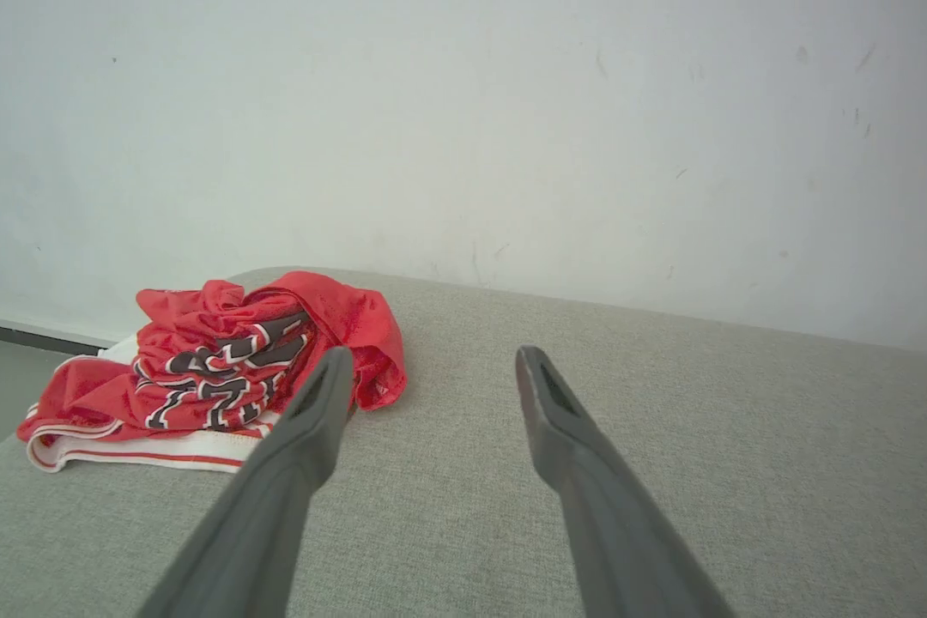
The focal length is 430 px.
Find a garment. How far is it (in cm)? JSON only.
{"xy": [219, 365], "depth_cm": 25.4}
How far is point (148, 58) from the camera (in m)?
0.565
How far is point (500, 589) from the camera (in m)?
0.195
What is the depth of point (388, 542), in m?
0.212
